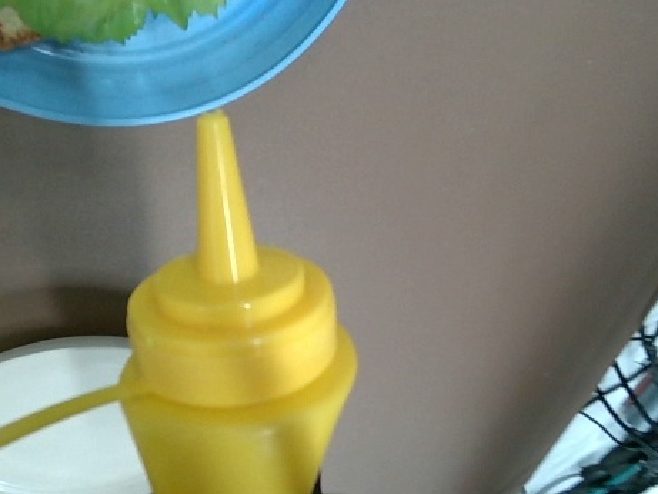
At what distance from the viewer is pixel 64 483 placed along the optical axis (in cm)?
37.6

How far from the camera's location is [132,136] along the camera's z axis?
0.25 meters

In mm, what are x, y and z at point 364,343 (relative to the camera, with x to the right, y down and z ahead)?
(25, 70, 398)

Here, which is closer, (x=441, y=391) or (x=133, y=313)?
(x=133, y=313)

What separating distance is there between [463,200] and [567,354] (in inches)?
9.72

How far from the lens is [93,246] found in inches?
10.85

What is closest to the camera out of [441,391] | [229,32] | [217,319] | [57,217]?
[217,319]

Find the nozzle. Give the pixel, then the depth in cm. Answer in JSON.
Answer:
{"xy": [221, 200], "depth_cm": 9.9}

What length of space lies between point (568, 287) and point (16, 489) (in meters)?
0.43

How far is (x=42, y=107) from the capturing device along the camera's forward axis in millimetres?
205

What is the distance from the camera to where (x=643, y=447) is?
585mm

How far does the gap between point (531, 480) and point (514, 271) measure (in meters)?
0.37

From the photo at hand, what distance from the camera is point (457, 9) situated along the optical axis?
265 mm

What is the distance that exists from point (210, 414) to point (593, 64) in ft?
0.98

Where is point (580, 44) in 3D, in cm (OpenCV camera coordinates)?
(13.2, -10.6, 30.0)

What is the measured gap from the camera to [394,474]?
54.6 cm

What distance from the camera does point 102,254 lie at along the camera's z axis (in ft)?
0.92

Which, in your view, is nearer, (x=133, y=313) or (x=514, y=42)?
(x=133, y=313)
